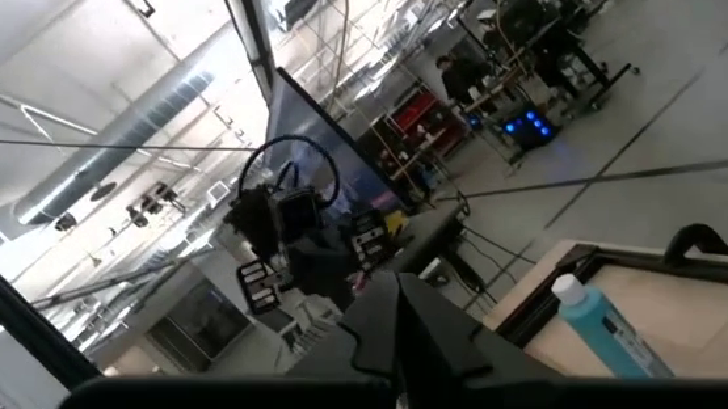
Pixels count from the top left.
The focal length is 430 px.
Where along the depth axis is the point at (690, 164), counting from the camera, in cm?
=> 246.1
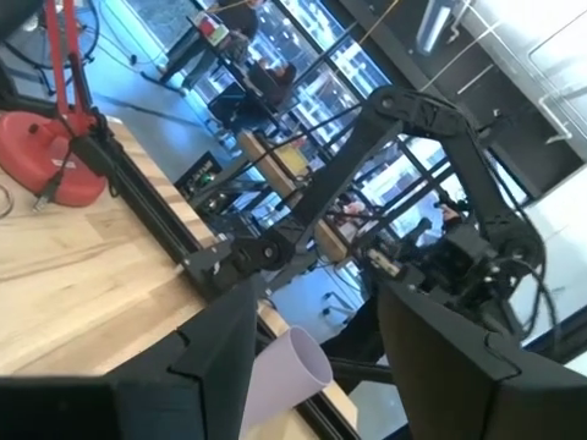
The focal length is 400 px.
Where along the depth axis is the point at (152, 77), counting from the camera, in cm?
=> 433.4
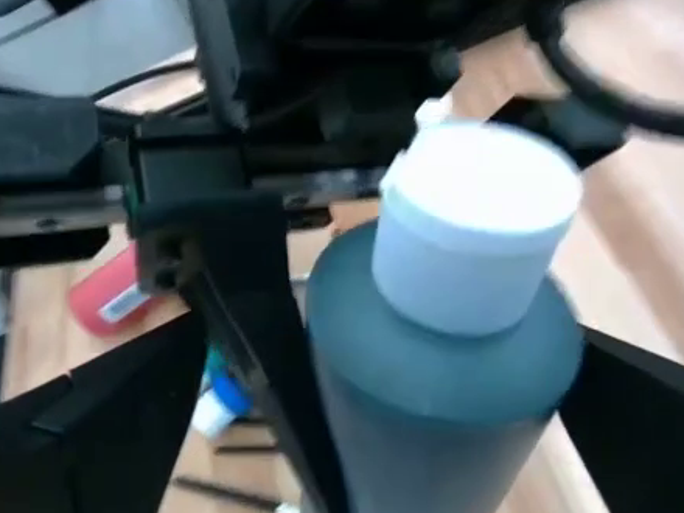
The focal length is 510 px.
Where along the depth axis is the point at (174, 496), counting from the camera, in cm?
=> 34.8
